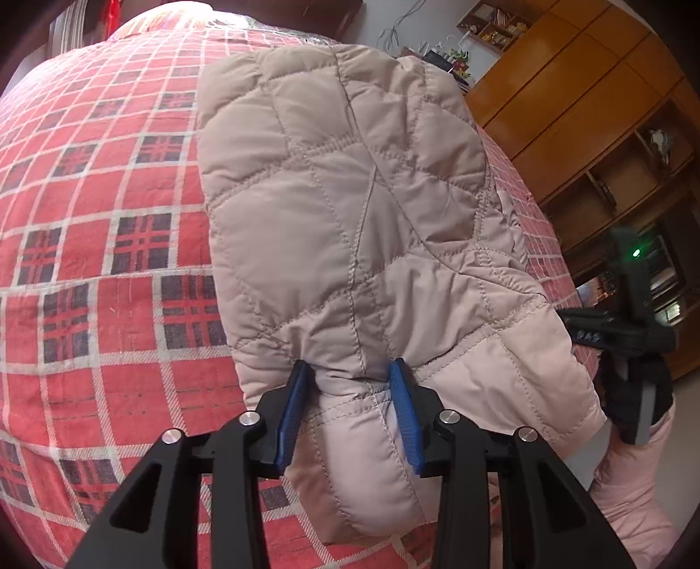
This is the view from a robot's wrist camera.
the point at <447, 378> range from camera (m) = 0.109
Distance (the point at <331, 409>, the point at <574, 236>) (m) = 2.029
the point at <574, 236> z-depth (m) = 1.354
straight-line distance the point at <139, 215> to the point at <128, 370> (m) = 0.109
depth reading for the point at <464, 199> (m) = 0.135
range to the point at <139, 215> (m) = 0.147
